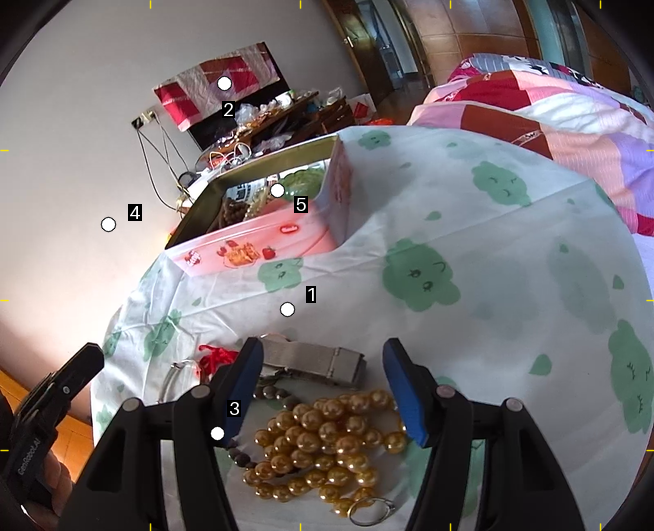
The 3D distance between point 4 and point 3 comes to 1562 millimetres.
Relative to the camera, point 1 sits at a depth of 181 millimetres.
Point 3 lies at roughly 62 millimetres from the camera.
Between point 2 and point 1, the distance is 1670 millimetres.
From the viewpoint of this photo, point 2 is 1133 millimetres away.
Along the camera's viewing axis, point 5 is 255 millimetres out.
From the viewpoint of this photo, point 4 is 1033 millimetres away.
